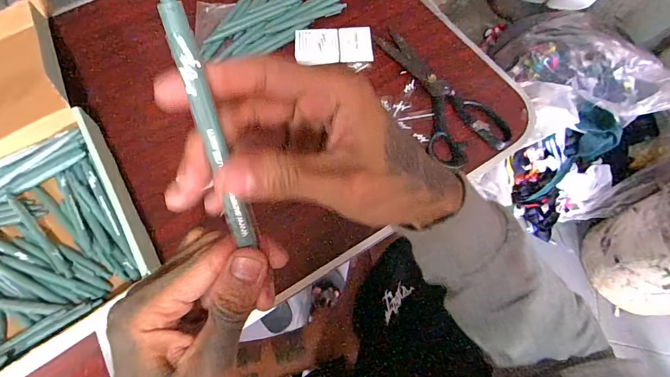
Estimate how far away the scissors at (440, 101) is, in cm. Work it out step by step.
Opposite edges: (374, 36), (508, 144)
Real size across the view ≈ 24.0 cm
Size in the image = √((508 - 374)² + (144 - 36)²) = 172 px
Focal length ≈ 370 px
Distance from the camera = focal length × real size / size in the image = 370 × 24.0 / 172 = 51.6 cm
